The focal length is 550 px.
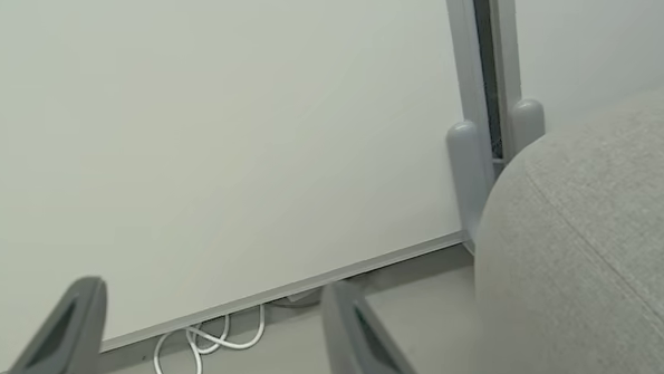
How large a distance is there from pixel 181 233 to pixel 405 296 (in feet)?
1.17

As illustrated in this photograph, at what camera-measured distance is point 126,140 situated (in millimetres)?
675

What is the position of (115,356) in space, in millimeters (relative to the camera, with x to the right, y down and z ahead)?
(-377, 295, 879)

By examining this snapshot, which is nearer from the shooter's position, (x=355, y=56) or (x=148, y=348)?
(x=355, y=56)

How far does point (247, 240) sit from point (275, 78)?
0.747 feet

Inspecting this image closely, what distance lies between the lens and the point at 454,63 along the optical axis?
0.72 metres

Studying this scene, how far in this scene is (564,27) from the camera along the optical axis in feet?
2.41

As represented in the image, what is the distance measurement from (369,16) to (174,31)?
225 mm

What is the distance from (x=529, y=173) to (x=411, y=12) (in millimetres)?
314

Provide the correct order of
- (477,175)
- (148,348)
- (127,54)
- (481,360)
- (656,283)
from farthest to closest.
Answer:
(148,348), (477,175), (481,360), (127,54), (656,283)

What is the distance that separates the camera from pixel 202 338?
86.6 centimetres

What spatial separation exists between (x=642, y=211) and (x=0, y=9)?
24.96 inches

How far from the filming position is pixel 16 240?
0.70 m

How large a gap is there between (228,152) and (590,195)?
0.45m

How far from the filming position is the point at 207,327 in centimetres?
89.0

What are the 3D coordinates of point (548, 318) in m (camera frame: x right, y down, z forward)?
(0.133, 0.083, 0.363)

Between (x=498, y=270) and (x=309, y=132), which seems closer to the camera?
(x=498, y=270)

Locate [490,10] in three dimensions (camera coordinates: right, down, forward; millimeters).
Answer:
(176, -200, 707)

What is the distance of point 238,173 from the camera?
72.4 cm

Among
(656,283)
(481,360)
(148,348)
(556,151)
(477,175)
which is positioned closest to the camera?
(656,283)

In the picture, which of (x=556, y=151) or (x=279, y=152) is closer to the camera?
(x=556, y=151)

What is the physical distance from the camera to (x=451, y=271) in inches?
34.65

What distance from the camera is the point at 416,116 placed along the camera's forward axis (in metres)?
0.74
